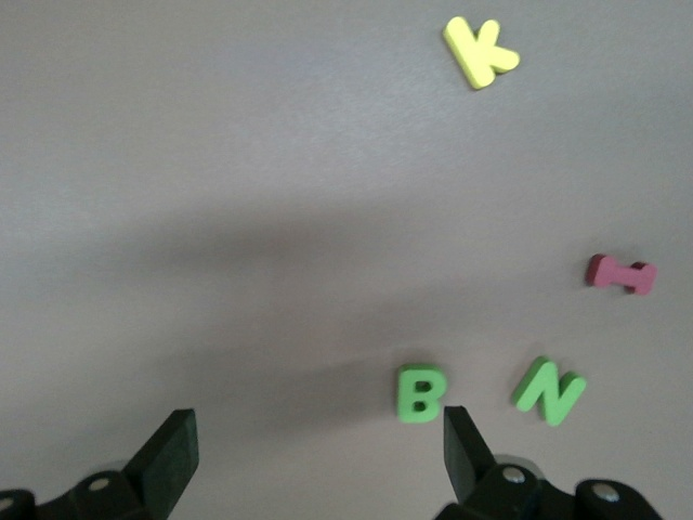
Q: Where in the image do you see the red letter, and how far from the camera (in millimetres)? If something is missing from the image, reply "n/a".
A: x=623, y=274, 216 millimetres
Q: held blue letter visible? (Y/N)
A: N
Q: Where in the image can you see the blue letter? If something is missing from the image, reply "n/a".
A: n/a
Q: I'm checking: the surface at x=556, y=265 further than 100 millimetres from the camera? (Y/N)
A: Y
